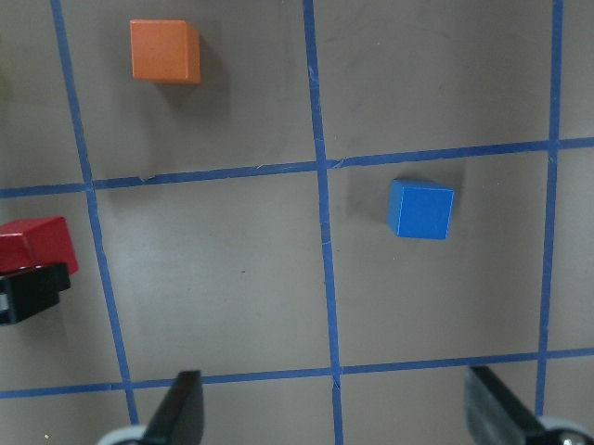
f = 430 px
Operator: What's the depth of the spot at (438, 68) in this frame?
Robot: From where the picture was taken, the spot at (438, 68) is about 42.2 cm away.
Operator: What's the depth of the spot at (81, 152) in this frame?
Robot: From where the picture was taken, the spot at (81, 152) is about 44.5 cm away.
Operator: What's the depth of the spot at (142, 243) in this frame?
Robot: From where the picture was taken, the spot at (142, 243) is about 46.6 cm away.
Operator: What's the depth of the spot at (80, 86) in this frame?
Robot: From where the picture was taken, the spot at (80, 86) is about 43.0 cm away.
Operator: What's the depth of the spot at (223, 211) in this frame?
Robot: From where the picture was taken, the spot at (223, 211) is about 45.7 cm away.
